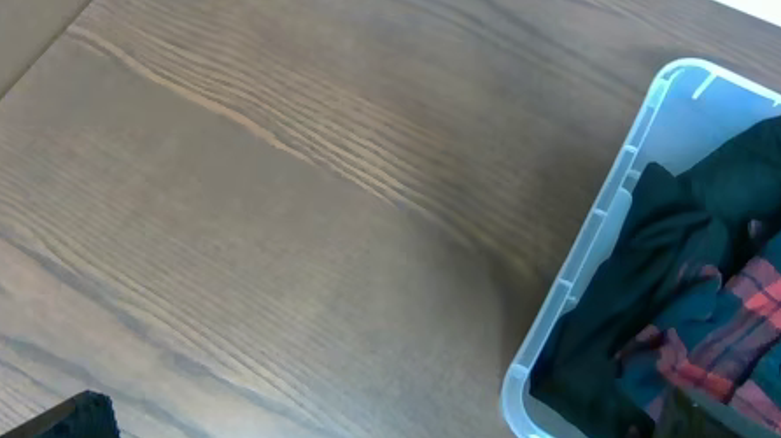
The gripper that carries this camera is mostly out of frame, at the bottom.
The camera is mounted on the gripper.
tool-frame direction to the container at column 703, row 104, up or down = down
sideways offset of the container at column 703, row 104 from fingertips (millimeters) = right by 229
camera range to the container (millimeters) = 393
